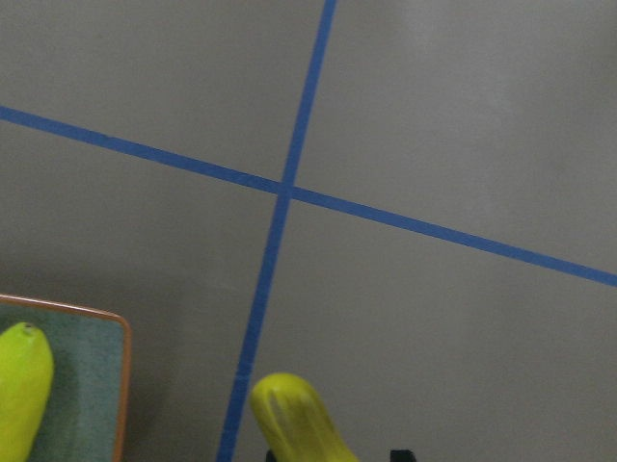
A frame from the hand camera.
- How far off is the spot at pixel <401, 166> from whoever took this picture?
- 0.36 m
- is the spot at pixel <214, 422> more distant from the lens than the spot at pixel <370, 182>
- no
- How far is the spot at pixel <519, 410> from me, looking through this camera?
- 0.33 m
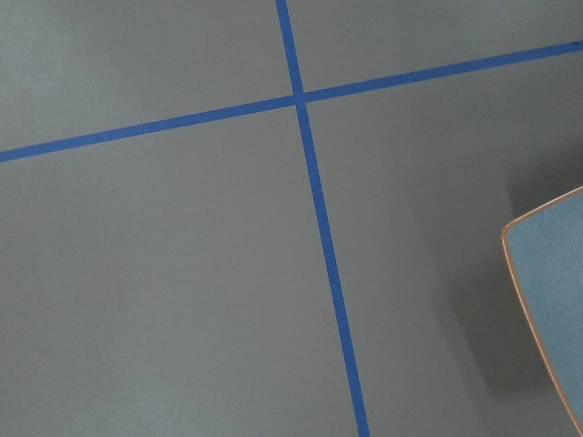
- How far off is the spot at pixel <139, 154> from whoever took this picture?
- 0.40 m
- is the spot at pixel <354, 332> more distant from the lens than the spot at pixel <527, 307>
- yes
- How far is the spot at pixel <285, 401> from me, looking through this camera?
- 0.39 m
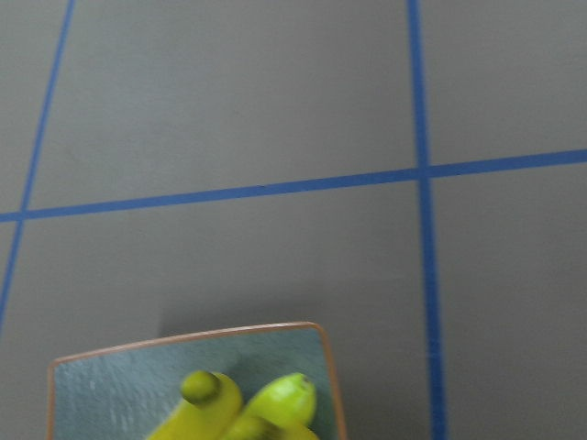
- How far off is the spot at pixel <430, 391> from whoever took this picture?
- 0.29 m
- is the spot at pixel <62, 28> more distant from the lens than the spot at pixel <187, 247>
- yes
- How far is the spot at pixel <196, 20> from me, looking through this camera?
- 0.45 m
